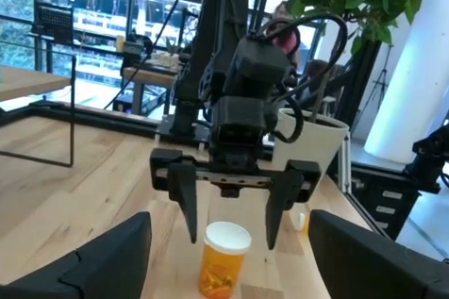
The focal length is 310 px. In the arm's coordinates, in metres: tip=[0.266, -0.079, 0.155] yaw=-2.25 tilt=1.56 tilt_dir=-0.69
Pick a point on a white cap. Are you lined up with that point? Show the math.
White cap: pixel (227, 235)
Where the gripper would land if it went straight down: below the image
Error right in the image: about 0.036 m
Error up in the image: about 0.159 m
Image right, in the arm's axes = (cos(yaw), sin(yaw)) = (cos(-2.25), sin(-2.25)) = (-0.628, -0.778)
Image up, in the arm's axes = (-sin(yaw), cos(yaw)) = (0.778, -0.628)
Move = error right * image right + error up * image up = 0.036 * (-0.628, -0.778) + 0.159 * (0.778, -0.628) = (0.101, -0.128) m
Target = tip + move = (0.266, -0.079) + (0.101, -0.128) = (0.367, -0.207) m
Distance to move = sqrt(0.101^2 + (-0.128)^2) = 0.163 m
Lined up (within 0.02 m)? 0.163 >= 0.02, so no
